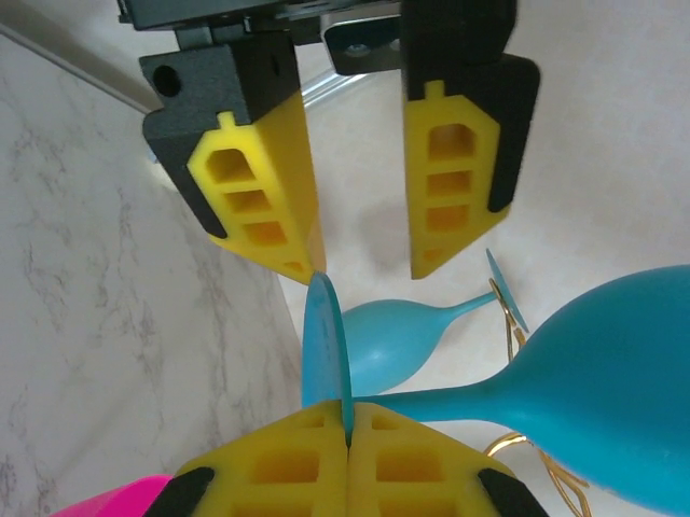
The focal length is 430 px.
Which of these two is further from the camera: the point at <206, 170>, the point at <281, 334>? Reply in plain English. In this photo, of the point at <206, 170> and the point at <281, 334>, the more distant one is the point at <281, 334>.
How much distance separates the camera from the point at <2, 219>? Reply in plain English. In this image, the depth of the point at <2, 219> is roughly 34.5 cm.
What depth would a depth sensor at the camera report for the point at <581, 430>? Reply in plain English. Along the camera's viewing axis, the point at <581, 430> is 11.1 cm out.
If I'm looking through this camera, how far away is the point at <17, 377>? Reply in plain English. Along the camera's viewing axis, the point at <17, 377> is 30.8 cm out.
